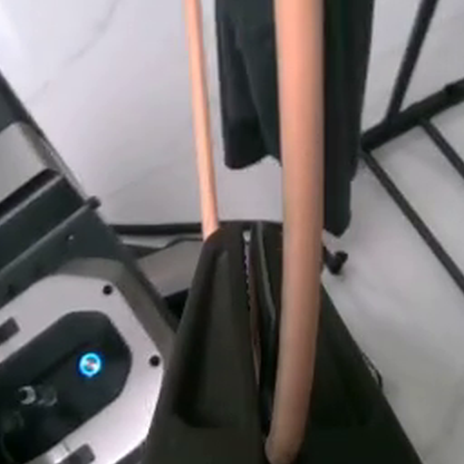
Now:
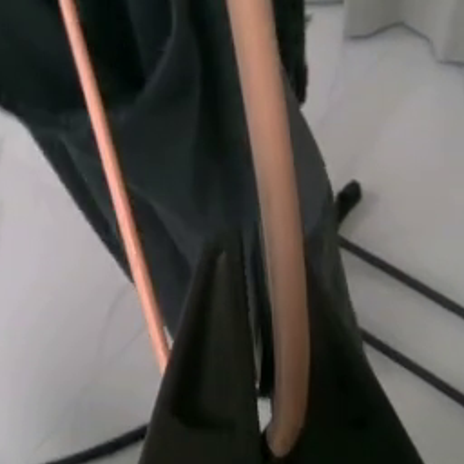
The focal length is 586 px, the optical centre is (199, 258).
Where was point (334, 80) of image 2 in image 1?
out of view
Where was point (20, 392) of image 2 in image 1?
[88, 156]
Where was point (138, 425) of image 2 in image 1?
[182, 220]
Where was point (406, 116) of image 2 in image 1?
out of view
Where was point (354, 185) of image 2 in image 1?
out of view
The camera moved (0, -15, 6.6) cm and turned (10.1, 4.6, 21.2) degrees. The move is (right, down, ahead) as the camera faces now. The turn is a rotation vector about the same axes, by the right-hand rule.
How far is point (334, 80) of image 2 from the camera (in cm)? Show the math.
Same point in image 1: out of view, so can't triangulate
Depth ~ 138.7 cm
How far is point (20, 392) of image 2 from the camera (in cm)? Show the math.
Same point in image 1: (88, 156)
Lens distortion: small
With the camera's turn undone = (88, 156) rotated by (-10.1, -4.6, -21.2) degrees = (30, 313)
Shift in y = 313 - 392 = -79 px
Pixels from centre = 313 - 258 = 55 px
Depth = (focal length * move down - pixels from centre * move ahead) / shift = (586 * (-15) - 55 * 6.6) / (-79) = (-8790 - 363) / (-79) = -9153 / (-79) = 115.9 cm
